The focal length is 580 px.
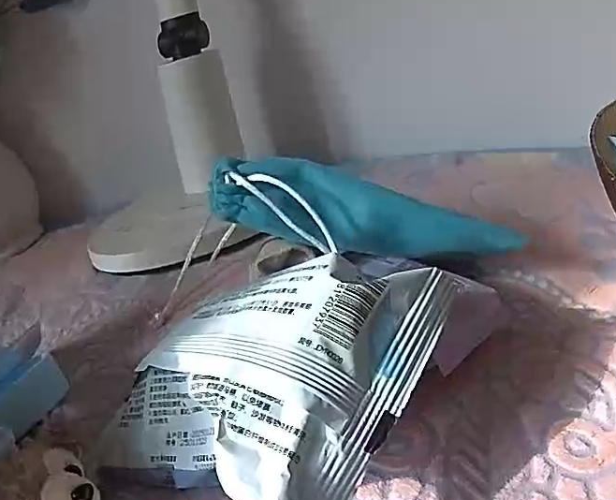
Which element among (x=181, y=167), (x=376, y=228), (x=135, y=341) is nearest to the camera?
(x=376, y=228)

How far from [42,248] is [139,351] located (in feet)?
0.85

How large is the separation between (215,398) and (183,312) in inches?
6.01

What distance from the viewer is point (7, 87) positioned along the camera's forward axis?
0.52 metres

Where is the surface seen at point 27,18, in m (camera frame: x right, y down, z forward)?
(-0.264, -0.235, 0.471)

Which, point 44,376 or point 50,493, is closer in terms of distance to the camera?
point 50,493

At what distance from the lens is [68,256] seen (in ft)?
1.40

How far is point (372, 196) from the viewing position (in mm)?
221

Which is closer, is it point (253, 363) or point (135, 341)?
point (253, 363)

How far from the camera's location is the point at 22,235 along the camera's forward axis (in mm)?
532

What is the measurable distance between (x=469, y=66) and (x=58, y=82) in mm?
361

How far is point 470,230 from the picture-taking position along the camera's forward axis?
22.1 cm

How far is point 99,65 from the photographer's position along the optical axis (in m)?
0.48

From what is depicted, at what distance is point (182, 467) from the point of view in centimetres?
17.8

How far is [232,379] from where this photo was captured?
0.15m

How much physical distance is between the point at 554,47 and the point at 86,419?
0.38 metres

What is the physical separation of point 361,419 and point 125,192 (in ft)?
1.50

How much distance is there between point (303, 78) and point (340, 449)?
363mm

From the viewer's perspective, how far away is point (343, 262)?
172mm

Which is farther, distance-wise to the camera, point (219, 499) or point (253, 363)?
point (219, 499)

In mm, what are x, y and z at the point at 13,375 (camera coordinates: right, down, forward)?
(-134, 46, 233)

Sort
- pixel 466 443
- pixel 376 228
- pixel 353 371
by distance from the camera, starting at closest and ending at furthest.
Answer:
pixel 353 371
pixel 466 443
pixel 376 228

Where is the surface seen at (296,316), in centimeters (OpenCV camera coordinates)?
(-0.3, 1.8, 15.7)
